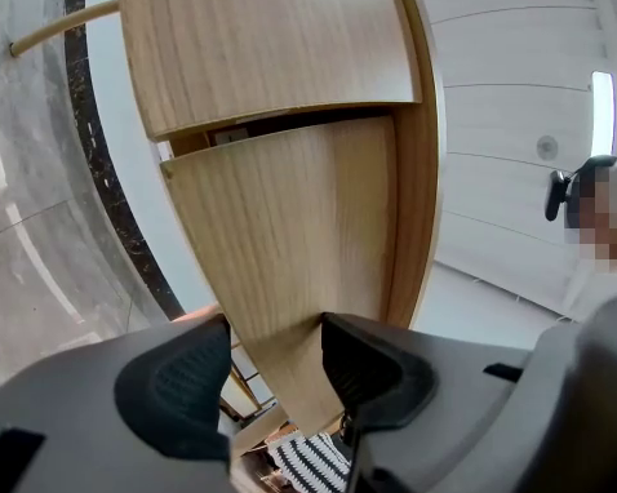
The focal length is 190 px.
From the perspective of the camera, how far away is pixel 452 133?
191.1 centimetres

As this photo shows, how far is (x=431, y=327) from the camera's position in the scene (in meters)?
2.011

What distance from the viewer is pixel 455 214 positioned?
2465mm

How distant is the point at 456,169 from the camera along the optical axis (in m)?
2.175

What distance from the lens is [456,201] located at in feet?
7.784

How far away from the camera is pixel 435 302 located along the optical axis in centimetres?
228.9
